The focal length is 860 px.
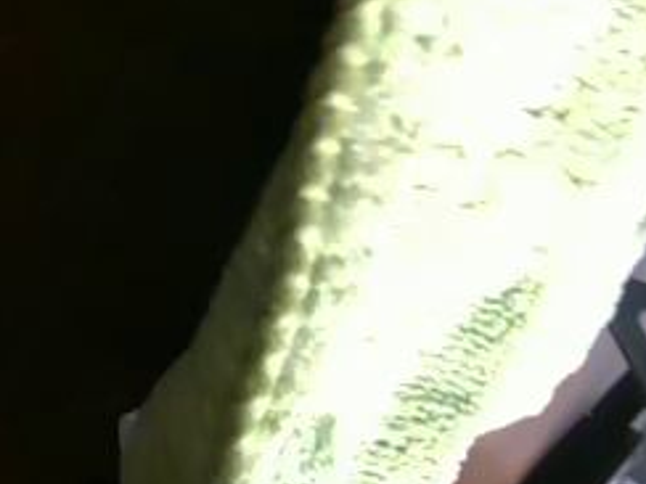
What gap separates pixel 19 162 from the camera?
70mm

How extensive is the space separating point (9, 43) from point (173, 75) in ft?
0.067

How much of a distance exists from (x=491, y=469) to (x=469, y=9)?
0.973ft

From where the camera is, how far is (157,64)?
0.255ft

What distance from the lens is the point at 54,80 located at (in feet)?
0.223

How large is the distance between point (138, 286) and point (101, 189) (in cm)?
1.7

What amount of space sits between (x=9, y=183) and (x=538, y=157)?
99 mm

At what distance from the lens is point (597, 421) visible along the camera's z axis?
515mm

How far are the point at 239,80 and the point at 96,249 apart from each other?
0.075 feet

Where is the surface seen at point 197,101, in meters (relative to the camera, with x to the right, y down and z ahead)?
(-0.013, -0.014, 0.086)

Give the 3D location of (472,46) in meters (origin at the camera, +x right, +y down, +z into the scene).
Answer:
(0.017, -0.024, 0.110)

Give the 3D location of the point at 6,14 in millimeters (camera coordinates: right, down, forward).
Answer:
(-24, -17, 61)

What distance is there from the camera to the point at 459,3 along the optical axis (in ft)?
0.331

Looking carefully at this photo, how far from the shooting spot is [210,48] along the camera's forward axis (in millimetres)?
83

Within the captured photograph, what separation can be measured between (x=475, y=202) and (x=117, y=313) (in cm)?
6.4

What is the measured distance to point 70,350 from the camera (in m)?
0.090

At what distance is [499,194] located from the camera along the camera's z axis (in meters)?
0.143

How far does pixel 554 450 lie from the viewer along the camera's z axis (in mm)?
484
